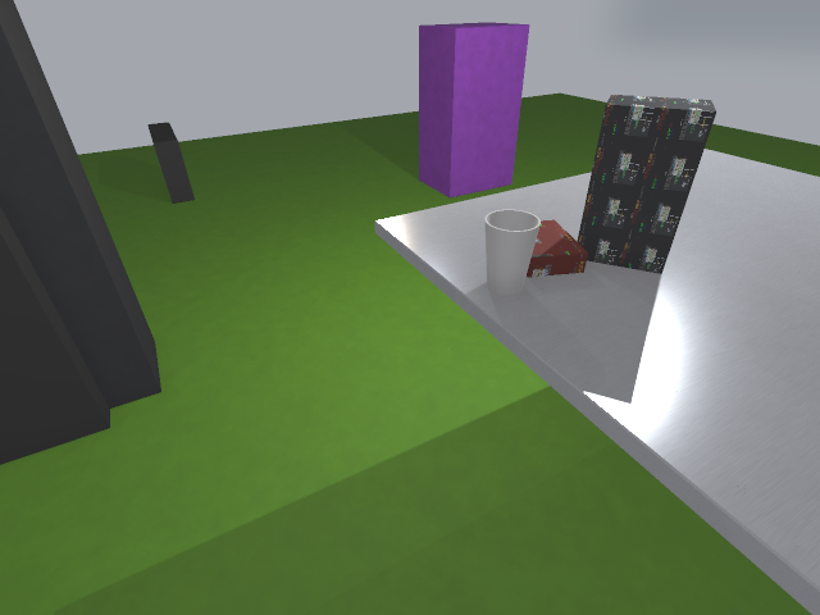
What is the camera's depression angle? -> 34 deg
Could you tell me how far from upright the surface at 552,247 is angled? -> 90 deg
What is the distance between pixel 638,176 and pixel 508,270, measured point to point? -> 25.1 cm
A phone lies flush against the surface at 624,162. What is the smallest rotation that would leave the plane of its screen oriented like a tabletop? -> 90 deg
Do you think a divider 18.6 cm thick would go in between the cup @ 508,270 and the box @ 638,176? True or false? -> false
